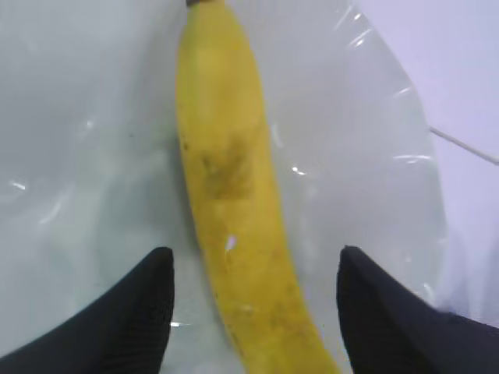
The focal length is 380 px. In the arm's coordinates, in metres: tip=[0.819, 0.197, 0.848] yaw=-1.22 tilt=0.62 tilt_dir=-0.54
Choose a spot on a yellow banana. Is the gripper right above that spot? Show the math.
Yellow banana: at (273, 333)
Spot straight below the gripper: (182, 240)
Offset right in the image: about 0.030 m
Offset up in the image: about -0.037 m
Image right, in the arm's axes = (cos(yaw), sin(yaw)) = (cos(-1.22), sin(-1.22)) = (0.344, -0.939)
Image up, in the arm's axes = (-sin(yaw), cos(yaw)) = (0.939, 0.344)
Move = offset right * image right + offset up * image up = 0.030 * (0.344, -0.939) + (-0.037) * (0.939, 0.344) = (-0.024, -0.041) m
Goal = tip + move = (0.819, 0.197) + (-0.024, -0.041) = (0.795, 0.156) m
Length of the move = sqrt((-0.024)^2 + (-0.041)^2) = 0.048 m
Lined up (within 0.02 m)? 0.048 >= 0.02, so no
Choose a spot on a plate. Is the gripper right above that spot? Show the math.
Plate: at (92, 187)
Spot straight below the gripper: (182, 240)
Offset right in the image: about -0.040 m
Offset up in the image: about 0.026 m
Image right, in the arm's axes = (cos(yaw), sin(yaw)) = (cos(-1.22), sin(-1.22)) = (0.344, -0.939)
Image up, in the arm's axes = (-sin(yaw), cos(yaw)) = (0.939, 0.344)
Move = offset right * image right + offset up * image up = -0.040 * (0.344, -0.939) + 0.026 * (0.939, 0.344) = (0.011, 0.047) m
Goal = tip + move = (0.819, 0.197) + (0.011, 0.047) = (0.830, 0.244) m
Length of the move = sqrt(0.011^2 + 0.047^2) = 0.048 m
Lined up (within 0.02 m)? 0.048 >= 0.02, so no
